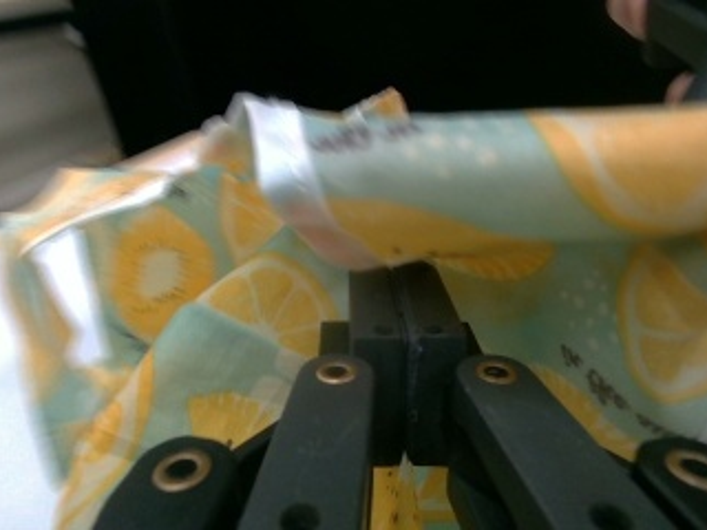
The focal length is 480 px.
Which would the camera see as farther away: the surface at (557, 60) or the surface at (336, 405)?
the surface at (557, 60)

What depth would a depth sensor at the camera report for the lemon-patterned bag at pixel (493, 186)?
8.1 cm

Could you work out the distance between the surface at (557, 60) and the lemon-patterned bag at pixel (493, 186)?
117.2 cm

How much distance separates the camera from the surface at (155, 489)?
5.5 cm

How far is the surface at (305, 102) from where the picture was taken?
141.0 cm

